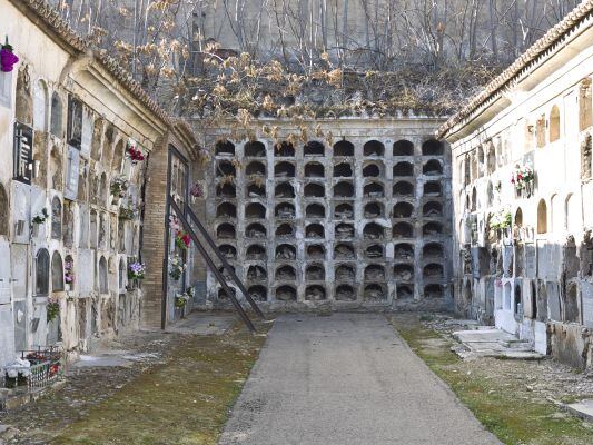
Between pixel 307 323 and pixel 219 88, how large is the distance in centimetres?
567

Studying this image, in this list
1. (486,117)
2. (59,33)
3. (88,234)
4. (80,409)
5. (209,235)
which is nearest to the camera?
(80,409)

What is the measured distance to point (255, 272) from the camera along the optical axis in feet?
66.0

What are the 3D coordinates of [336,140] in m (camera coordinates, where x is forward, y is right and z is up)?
(19.88, 0.87, 1.77)

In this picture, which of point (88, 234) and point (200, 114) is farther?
point (200, 114)

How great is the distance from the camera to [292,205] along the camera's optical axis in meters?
19.9

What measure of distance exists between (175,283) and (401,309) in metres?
5.11

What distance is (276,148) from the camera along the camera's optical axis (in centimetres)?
1982

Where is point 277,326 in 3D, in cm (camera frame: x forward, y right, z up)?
(1671, -34, -189)

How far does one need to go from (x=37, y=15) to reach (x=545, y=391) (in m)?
6.34

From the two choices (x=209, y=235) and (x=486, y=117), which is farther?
(x=209, y=235)

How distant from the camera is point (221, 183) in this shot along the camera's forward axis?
64.5 ft

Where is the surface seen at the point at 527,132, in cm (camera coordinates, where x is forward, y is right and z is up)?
(1346, 340, 132)

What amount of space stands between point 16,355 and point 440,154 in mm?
12889

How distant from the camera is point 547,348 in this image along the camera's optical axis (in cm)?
1202

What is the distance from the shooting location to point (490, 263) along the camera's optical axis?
16329mm

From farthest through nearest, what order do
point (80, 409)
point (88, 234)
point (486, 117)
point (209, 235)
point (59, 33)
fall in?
1. point (209, 235)
2. point (486, 117)
3. point (88, 234)
4. point (59, 33)
5. point (80, 409)

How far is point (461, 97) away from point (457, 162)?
7.91 feet

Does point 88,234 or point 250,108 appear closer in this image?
point 88,234

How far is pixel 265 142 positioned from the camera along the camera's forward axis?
19788 millimetres

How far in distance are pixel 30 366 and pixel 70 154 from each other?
3374 mm

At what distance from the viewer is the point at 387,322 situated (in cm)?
1742

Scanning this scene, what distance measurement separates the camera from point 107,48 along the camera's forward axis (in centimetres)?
2171
